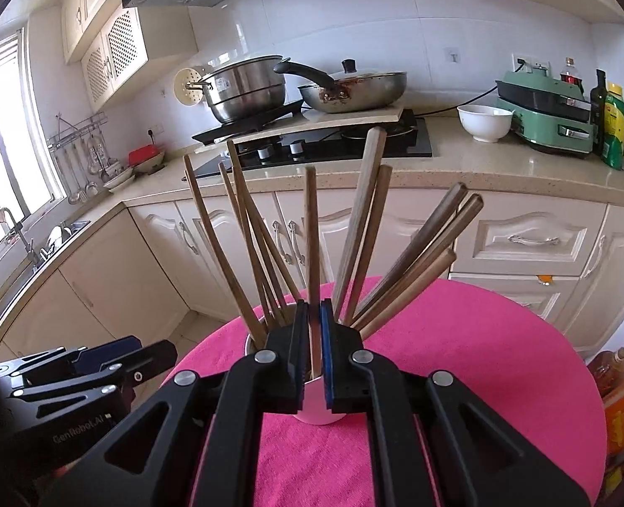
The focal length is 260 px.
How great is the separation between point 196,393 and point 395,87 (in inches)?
28.55

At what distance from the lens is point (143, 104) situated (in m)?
1.21

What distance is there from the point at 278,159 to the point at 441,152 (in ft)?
1.33

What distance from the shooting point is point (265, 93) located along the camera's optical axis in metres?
0.69

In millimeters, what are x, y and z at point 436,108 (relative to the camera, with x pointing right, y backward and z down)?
(469, -773, -541)

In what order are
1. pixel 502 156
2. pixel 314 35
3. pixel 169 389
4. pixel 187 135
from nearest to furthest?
pixel 169 389 → pixel 502 156 → pixel 314 35 → pixel 187 135

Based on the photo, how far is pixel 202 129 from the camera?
1.22 m

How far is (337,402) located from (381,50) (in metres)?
1.04

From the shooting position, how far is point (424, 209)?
48.1 centimetres

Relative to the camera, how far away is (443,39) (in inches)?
22.97

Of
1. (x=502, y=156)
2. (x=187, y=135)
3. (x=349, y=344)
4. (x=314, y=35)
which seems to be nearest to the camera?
(x=349, y=344)

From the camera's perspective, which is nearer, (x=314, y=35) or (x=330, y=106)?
(x=330, y=106)

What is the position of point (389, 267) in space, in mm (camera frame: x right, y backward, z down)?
(190, -615, 35)

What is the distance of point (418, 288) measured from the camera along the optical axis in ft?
0.38

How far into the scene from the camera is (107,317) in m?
0.85

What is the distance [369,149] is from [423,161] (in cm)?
43.5

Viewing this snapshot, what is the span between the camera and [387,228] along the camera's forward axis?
546mm

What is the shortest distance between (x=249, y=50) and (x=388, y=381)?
1255mm

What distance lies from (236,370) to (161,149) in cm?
181.6

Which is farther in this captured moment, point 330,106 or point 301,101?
point 301,101

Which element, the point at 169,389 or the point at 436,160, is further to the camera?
the point at 436,160

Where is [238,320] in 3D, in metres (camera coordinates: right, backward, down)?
(-0.108, -0.363, 0.099)

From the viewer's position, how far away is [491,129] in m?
0.45
